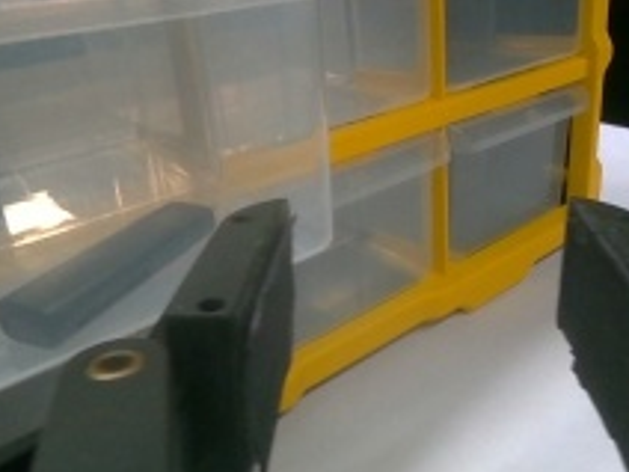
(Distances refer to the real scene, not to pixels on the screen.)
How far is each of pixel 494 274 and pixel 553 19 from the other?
143 mm

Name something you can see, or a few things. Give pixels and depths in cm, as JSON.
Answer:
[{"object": "dark flat bar", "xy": [105, 271], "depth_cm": 15.0}]

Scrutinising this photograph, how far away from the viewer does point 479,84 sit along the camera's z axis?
0.31m

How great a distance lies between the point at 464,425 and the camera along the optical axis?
0.27m

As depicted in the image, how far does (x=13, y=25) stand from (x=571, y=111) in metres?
0.32

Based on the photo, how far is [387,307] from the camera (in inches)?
12.58

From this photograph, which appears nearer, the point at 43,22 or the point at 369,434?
the point at 43,22

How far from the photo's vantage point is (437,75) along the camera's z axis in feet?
0.96

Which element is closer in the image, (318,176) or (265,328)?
(265,328)

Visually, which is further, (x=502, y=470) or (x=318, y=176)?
(x=502, y=470)

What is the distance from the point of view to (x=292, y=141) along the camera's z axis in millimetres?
160

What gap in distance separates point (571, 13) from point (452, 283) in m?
0.17

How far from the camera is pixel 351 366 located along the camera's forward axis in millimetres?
317

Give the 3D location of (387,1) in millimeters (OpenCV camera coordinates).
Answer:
(31, -98, 263)

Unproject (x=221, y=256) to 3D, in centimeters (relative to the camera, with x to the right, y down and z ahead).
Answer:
(-1.3, 0.3, 9.0)

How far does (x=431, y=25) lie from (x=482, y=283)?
142 mm

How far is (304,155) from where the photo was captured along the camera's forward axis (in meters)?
0.16

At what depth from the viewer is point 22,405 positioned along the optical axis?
224mm
